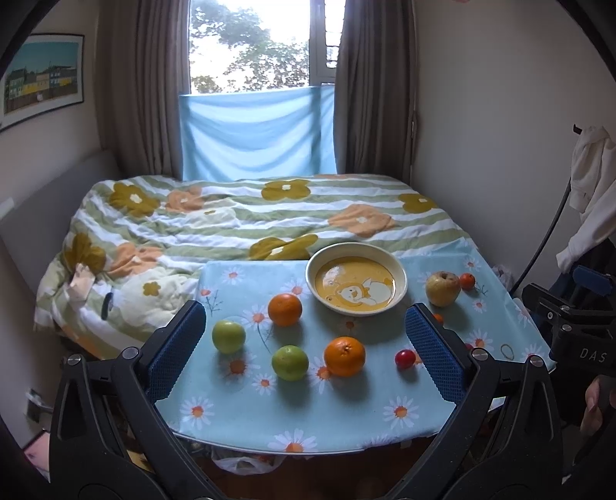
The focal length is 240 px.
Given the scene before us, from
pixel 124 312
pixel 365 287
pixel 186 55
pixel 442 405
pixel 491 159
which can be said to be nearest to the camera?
pixel 442 405

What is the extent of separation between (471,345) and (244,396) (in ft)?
1.26

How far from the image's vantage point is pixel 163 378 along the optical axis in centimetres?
6.3

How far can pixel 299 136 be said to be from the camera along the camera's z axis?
157.5 centimetres

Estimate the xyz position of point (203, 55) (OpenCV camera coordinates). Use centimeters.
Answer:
(-71.2, -123.6, 117.0)

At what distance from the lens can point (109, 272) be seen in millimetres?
694

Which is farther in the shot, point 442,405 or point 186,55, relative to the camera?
point 186,55

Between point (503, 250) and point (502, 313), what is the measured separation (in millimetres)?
654

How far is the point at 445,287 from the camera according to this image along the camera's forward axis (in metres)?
0.37

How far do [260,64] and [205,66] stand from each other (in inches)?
15.21

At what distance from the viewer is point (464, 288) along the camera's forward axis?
42.3 cm

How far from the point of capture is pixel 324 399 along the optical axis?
272 millimetres

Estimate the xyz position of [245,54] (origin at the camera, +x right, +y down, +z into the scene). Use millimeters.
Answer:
(-420, -1228, 1230)

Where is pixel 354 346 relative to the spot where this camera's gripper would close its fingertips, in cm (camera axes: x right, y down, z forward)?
(6.5, 11.9, 16.7)

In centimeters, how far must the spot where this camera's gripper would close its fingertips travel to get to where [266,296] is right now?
32.9

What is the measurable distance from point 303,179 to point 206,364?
117.4 cm

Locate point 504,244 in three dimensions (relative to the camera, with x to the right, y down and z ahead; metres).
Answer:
(0.885, 0.042, 0.787)

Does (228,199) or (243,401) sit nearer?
(243,401)

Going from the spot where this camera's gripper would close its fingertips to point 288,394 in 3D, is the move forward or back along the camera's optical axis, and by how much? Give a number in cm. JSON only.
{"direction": "forward", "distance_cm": 14.7}

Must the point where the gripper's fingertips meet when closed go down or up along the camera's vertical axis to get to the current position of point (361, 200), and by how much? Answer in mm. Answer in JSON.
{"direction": "up", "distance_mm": 210}

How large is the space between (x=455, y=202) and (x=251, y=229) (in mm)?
1075

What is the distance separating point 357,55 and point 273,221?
1180 millimetres

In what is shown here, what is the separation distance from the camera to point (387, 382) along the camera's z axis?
28.6 centimetres

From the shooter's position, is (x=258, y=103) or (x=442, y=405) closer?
(x=442, y=405)

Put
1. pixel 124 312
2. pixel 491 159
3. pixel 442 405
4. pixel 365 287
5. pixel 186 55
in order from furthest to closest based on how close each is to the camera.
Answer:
pixel 186 55, pixel 491 159, pixel 124 312, pixel 365 287, pixel 442 405

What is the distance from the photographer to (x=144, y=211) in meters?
1.01

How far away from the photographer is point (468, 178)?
99.1 cm
